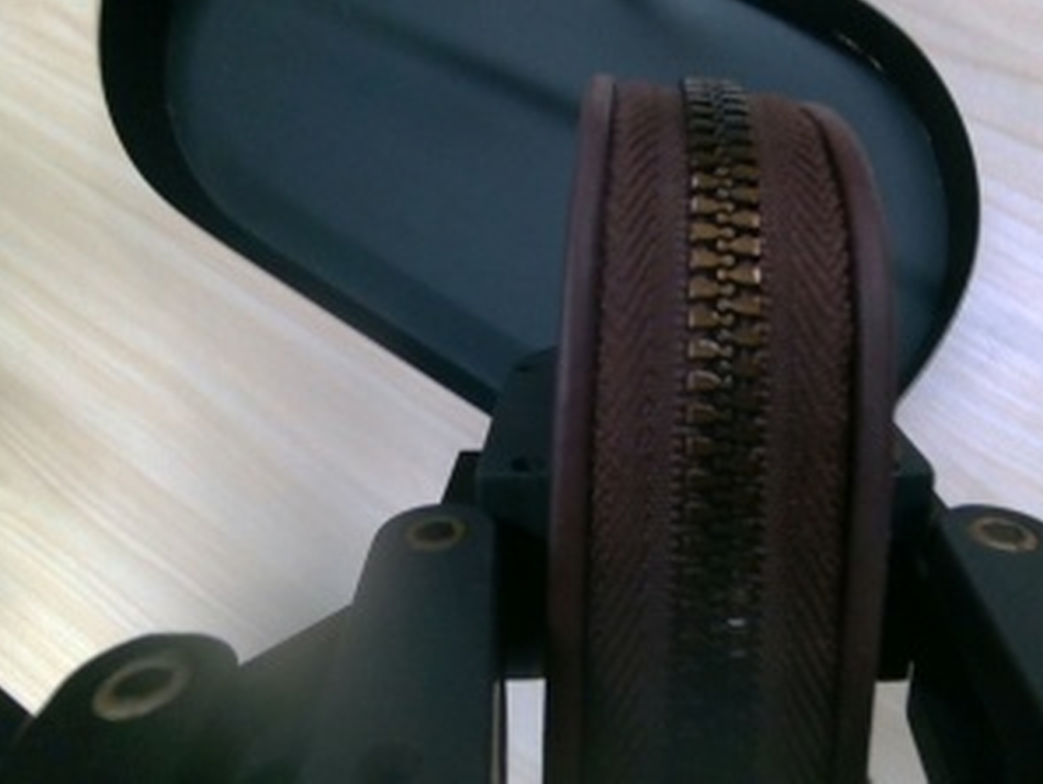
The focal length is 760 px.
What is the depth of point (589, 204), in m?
0.070
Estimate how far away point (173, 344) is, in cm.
28.3
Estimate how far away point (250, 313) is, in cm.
27.5
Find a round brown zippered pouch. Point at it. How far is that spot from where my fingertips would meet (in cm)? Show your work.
Where the fingertips would meet: pixel (664, 407), depth: about 11.2 cm
Round brown zippered pouch: pixel (726, 341), depth: about 6.6 cm
Forward = object depth - fingertip depth = 6.6 - 11.2 = -4.6 cm
Right of the fingertips: about 0.2 cm
Down from the fingertips: about -0.8 cm
Total distance = sqrt(forward^2 + right^2 + down^2) = sqrt((-4.6)^2 + 0.2^2 + (-0.8)^2) = 4.7 cm
